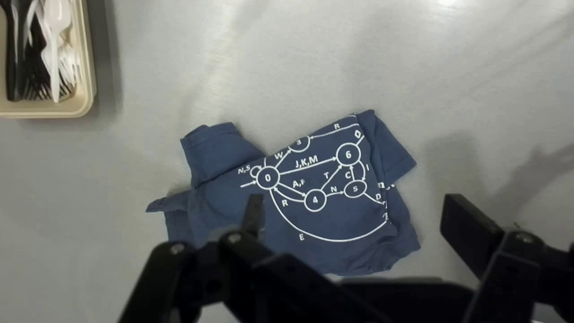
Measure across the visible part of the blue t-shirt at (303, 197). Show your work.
True size ≈ 31.3 cm
Endpoints: (148, 211), (396, 189)
Size in the image = √((396 − 148)² + (211 − 189)²) = 249 px
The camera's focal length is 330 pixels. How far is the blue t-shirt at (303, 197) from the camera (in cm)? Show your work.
Distance from the camera = focal length × true size ÷ size in the image = 330 × 31.3 ÷ 249 = 41.5 cm
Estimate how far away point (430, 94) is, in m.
0.40
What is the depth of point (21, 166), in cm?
48.9
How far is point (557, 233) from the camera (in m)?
0.42
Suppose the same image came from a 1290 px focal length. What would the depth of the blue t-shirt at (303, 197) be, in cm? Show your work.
Distance from the camera = focal length × true size ÷ size in the image = 1290 × 31.3 ÷ 249 = 162.2 cm
